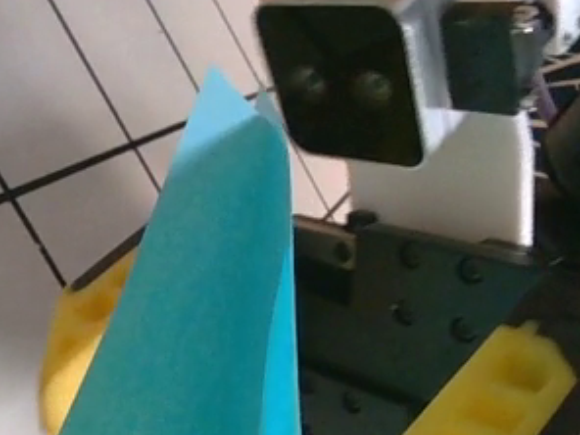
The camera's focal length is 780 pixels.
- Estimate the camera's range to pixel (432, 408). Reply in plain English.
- Roughly 141 millimetres.
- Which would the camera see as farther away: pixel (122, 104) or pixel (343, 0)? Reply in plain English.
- My answer is pixel (122, 104).
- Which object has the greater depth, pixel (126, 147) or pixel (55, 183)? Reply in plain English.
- Pixel (126, 147) is further.
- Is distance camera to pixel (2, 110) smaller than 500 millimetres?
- yes
